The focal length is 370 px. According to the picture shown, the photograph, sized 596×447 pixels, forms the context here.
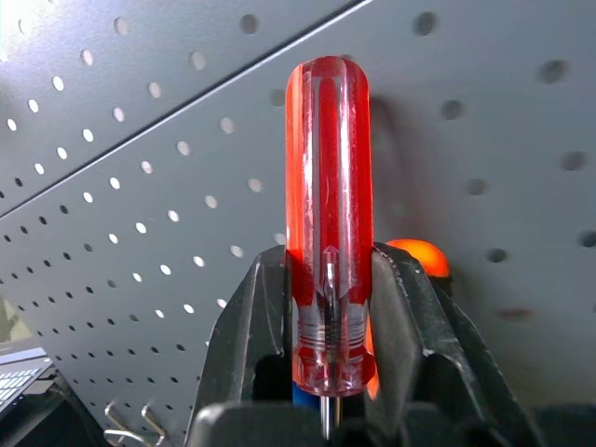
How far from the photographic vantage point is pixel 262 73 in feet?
0.423

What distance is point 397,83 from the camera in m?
0.113

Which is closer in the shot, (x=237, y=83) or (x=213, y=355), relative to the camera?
(x=213, y=355)

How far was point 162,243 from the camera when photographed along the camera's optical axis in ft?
0.593

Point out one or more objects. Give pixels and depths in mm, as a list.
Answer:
- red-handled screwdriver (328, 214): 93 mm

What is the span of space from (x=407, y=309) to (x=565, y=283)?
8.0cm

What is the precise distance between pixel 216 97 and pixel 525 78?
10.2cm

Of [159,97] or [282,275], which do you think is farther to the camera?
[159,97]

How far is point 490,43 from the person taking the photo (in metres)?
0.099

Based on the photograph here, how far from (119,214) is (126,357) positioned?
104 millimetres

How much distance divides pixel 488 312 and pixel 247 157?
107 millimetres

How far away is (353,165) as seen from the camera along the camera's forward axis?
0.094m

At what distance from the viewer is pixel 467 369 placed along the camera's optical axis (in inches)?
2.38

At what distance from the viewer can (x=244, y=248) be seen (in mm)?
162

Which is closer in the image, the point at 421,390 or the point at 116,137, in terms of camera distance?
the point at 421,390

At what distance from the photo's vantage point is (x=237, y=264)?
0.167m

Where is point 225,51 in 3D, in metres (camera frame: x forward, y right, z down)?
(0.130, -0.026, -0.062)

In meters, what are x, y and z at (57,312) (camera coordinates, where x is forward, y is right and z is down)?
(0.244, -0.162, 0.059)
